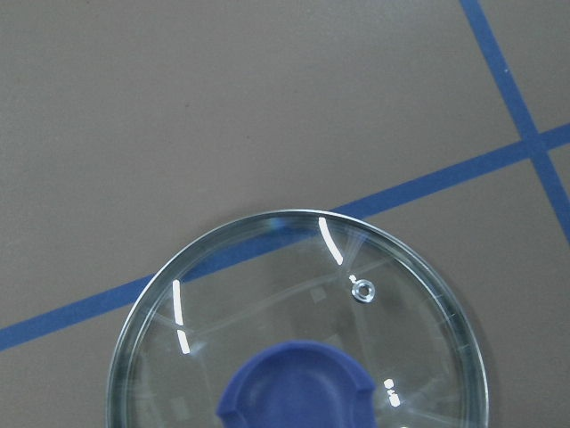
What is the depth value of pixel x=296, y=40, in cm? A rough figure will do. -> 22
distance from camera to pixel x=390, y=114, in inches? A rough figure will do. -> 9
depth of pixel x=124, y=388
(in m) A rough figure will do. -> 0.20
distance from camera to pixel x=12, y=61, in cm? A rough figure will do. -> 22
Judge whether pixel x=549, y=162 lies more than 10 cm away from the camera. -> yes
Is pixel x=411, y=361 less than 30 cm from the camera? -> yes
